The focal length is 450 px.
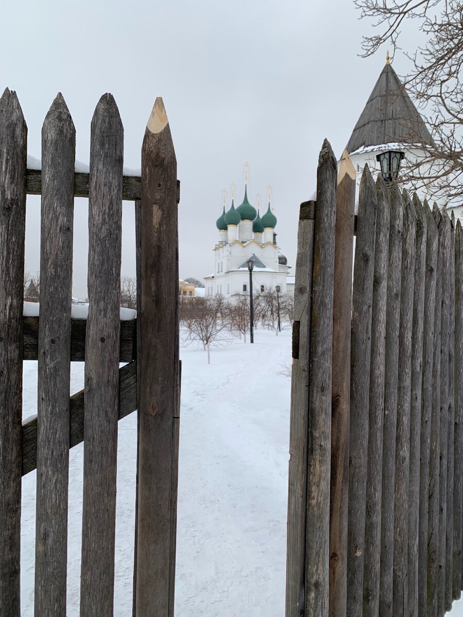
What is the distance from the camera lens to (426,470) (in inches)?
94.1

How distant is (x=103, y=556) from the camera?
1.55 meters

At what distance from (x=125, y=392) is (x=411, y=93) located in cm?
491

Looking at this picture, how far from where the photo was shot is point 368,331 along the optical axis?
1934 millimetres

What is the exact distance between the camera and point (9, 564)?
5.02 feet

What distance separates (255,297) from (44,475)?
3141cm

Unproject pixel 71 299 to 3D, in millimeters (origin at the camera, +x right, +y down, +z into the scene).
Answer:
(-555, -31, 1546)

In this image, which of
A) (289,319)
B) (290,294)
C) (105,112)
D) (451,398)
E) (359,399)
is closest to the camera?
(105,112)

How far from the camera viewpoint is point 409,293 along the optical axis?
7.18 feet

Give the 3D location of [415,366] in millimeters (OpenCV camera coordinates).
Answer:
(937, 297, 2271)

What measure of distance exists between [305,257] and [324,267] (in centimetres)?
8

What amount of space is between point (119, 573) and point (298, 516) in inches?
63.0

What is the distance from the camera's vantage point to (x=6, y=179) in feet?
4.85

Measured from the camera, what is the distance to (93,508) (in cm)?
154

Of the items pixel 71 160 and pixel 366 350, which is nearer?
pixel 71 160

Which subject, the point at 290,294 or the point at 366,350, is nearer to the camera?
the point at 366,350

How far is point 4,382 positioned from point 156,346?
1.72 ft

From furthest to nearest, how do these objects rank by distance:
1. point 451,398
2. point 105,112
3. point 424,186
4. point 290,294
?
point 290,294, point 424,186, point 451,398, point 105,112

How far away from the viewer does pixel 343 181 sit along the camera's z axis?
180 cm

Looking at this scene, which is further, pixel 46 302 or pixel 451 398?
pixel 451 398

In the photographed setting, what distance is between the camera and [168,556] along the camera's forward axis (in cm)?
159

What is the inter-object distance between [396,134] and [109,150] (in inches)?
677

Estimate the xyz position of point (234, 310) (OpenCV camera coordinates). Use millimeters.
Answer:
(167, 136, 26297)
